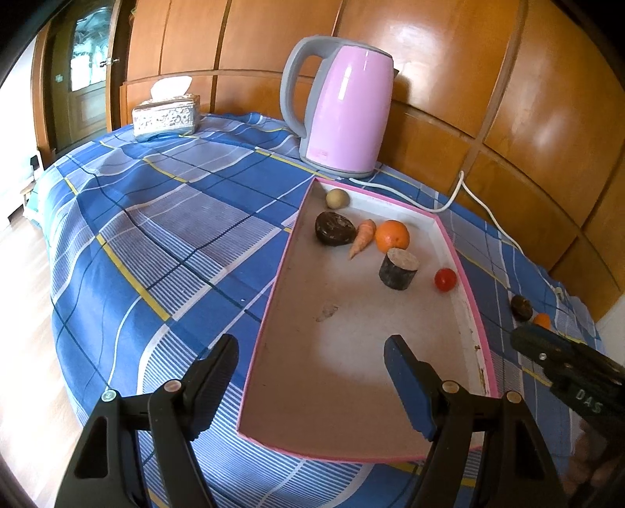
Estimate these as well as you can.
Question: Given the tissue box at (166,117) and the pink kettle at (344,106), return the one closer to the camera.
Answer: The pink kettle

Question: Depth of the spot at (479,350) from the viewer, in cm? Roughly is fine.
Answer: 17cm

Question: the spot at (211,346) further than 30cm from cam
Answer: No

